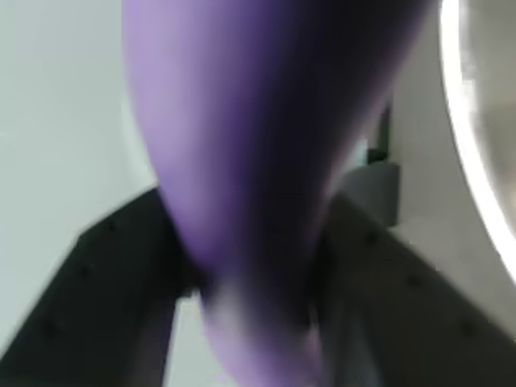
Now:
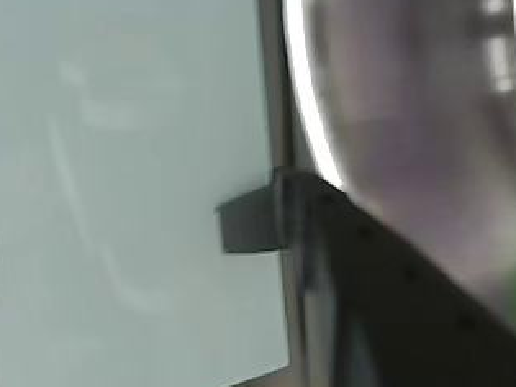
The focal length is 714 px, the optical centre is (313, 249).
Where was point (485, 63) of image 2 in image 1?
out of view
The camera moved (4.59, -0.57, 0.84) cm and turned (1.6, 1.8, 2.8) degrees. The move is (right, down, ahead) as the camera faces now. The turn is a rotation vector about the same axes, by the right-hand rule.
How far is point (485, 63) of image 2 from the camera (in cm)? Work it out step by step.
Match in image 1: out of view, so can't triangulate
Depth ≈ 27.5 cm
